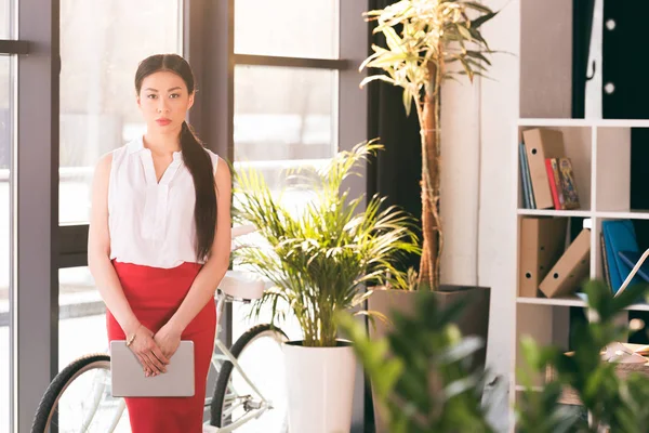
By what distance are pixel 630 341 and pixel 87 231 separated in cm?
256

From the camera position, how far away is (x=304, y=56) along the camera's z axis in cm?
751

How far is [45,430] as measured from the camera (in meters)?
4.81

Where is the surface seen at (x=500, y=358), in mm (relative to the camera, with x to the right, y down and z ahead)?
(912, 738, 8091)

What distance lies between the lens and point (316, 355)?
629 cm

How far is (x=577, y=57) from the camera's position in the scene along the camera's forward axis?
7.68 meters

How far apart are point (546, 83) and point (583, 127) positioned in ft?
1.05

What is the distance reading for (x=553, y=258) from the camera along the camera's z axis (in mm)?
7087

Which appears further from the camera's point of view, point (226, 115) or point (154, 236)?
point (226, 115)

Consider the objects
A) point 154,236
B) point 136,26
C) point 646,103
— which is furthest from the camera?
point 646,103

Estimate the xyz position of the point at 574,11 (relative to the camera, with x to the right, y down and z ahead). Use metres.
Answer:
(1.23, -1.00, 7.63)

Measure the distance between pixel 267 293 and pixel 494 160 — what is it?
2.18 m

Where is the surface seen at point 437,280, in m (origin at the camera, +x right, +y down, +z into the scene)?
(0.51, 0.29, 7.00)

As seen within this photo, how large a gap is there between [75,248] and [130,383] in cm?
145

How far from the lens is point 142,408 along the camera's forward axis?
14.8 ft

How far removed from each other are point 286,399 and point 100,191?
2216mm

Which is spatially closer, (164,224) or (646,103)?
(164,224)

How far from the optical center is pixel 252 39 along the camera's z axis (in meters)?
7.09

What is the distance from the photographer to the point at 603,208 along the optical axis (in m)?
6.75

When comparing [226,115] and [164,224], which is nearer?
[164,224]

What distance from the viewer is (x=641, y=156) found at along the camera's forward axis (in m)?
7.34

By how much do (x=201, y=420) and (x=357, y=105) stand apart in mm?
3250

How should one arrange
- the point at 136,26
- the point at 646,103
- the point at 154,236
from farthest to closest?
1. the point at 646,103
2. the point at 136,26
3. the point at 154,236
